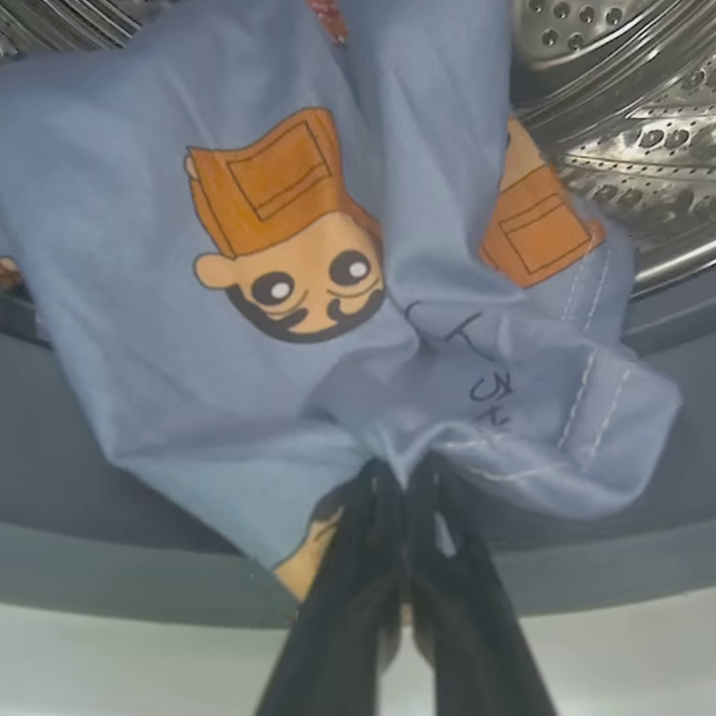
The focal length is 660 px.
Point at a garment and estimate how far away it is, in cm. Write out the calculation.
Pixel: (260, 188)
Endpoints: (74, 390), (557, 180)
Size in pixels = sqrt((557 - 74)^2 + (390 - 180)^2) = 527 px
Physical size: about 12.1 cm
Depth = focal length * physical size / size in pixels = 660 * 12.1 / 527 = 15.2 cm
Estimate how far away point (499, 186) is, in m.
0.157
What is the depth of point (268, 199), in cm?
14.2
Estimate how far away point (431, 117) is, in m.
0.146
